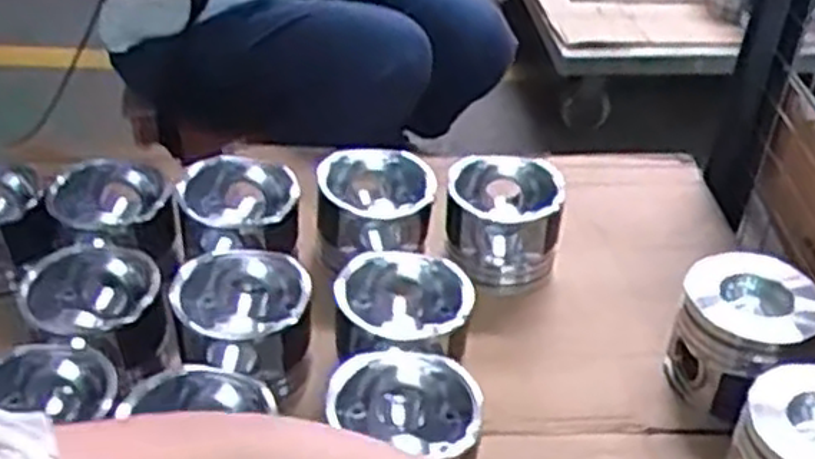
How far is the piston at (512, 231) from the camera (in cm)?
93.8
